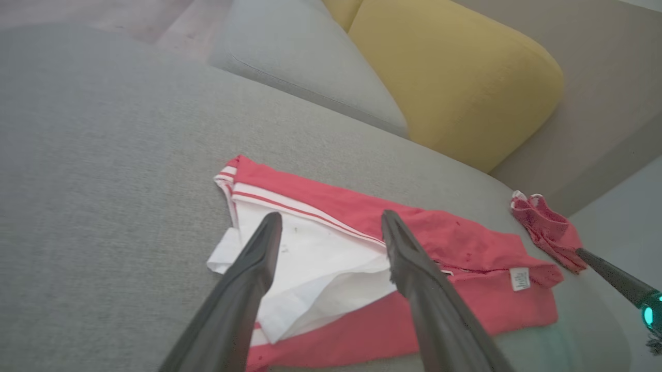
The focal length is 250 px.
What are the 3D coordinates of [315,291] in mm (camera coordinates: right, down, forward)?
(-9, 57, 152)

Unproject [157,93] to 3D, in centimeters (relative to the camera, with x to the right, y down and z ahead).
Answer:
(-19.1, -11.5, 27.2)

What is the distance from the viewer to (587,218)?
0.798m

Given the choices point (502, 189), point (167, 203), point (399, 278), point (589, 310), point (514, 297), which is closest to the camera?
point (399, 278)

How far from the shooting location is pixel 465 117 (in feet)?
2.253

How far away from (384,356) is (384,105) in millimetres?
667

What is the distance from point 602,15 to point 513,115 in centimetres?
39.7

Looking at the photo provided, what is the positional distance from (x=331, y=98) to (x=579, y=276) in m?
0.654

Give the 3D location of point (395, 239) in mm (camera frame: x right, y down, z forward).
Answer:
(23, 15, 88)

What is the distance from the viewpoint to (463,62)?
691 millimetres

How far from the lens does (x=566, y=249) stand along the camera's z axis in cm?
46.2

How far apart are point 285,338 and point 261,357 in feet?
0.053

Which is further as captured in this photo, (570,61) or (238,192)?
(570,61)

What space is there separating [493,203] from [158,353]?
56.3 centimetres

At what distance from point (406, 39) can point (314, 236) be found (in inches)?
39.70

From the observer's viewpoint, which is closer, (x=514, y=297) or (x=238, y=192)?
(x=238, y=192)

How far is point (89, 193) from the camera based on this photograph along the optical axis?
0.172 m

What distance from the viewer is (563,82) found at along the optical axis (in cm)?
66.1

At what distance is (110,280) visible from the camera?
0.149m

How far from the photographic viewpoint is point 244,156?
240mm

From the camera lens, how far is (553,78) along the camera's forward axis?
24.93 inches

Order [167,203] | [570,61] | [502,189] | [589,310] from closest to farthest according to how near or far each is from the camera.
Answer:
1. [167,203]
2. [589,310]
3. [502,189]
4. [570,61]

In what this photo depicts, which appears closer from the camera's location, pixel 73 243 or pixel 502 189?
pixel 73 243
